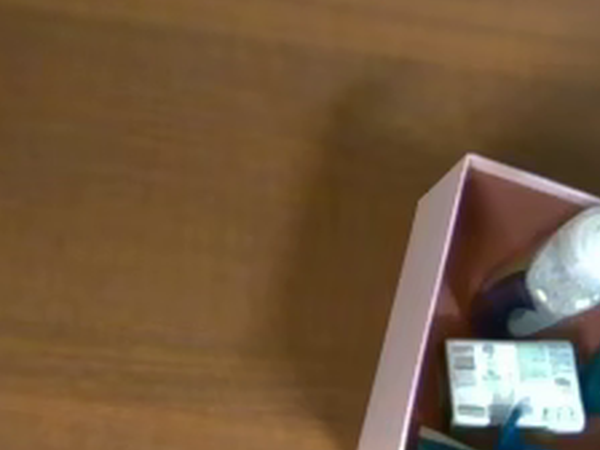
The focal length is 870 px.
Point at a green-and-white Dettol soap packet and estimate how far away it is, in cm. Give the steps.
Pixel: (502, 373)
Edges: (451, 387), (577, 387)
Size in the image = 577 - 451 = 126 px
Actual size ≈ 8.3 cm
Distance = focal length · actual size / size in the image = 870 · 8.3 / 126 = 57.3 cm
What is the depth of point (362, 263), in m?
0.60
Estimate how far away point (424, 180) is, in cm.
63.6
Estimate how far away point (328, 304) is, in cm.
58.9
